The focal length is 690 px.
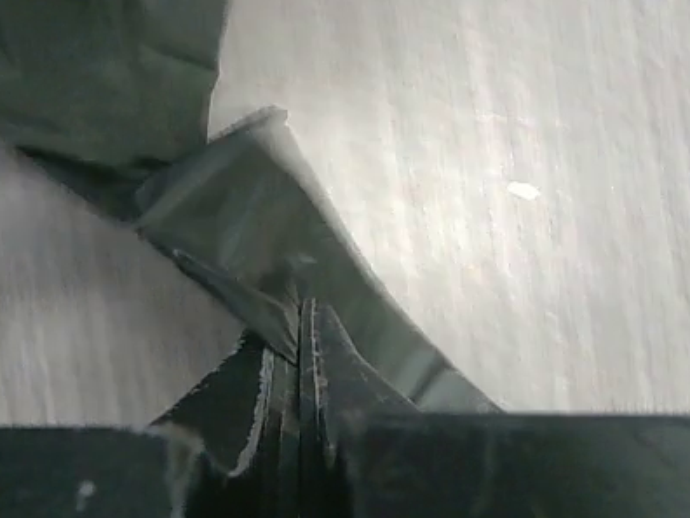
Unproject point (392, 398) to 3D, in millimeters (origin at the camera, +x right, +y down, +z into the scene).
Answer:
(6, 19, 93)

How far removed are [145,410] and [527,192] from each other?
124mm

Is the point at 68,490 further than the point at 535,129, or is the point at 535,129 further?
the point at 535,129

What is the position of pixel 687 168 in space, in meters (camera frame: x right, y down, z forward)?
(0.103, -0.027, 0.209)

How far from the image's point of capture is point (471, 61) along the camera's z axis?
198 mm

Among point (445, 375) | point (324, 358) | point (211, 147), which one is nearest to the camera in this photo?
point (324, 358)

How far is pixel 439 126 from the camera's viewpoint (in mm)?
197

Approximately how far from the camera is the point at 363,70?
19.3cm

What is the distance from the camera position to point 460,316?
198mm

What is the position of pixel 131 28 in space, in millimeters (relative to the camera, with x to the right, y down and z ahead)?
(-40, -43, 126)

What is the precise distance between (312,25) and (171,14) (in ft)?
0.130

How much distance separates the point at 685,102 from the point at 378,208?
0.329ft

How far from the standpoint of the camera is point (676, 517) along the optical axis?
1.28 inches

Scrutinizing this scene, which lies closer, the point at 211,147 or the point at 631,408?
the point at 211,147

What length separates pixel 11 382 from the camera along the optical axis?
0.179 m

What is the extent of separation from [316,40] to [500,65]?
5.5cm

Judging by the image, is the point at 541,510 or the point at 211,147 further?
the point at 211,147

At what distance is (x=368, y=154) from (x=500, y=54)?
0.163ft

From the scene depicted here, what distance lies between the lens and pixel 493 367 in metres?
0.200

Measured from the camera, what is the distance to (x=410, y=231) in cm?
19.6

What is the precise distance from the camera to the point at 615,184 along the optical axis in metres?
0.205

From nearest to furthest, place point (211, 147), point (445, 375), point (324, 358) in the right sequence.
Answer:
point (324, 358) → point (211, 147) → point (445, 375)

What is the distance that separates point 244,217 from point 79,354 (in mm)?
58
